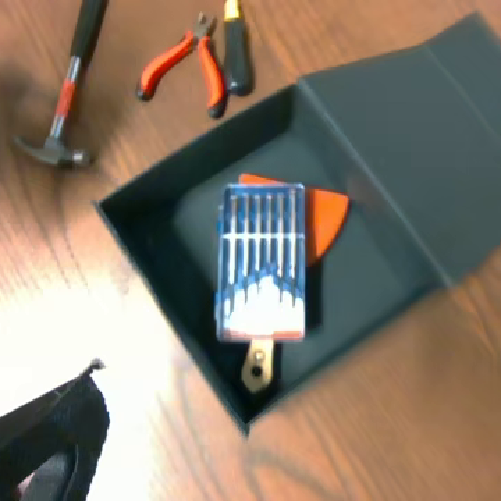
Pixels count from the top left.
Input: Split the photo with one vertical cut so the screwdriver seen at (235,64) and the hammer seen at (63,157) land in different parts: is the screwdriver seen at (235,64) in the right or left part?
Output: right
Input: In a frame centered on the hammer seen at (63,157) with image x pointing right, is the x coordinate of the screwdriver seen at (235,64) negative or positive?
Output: positive
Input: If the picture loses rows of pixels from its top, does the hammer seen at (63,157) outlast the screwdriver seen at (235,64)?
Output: yes
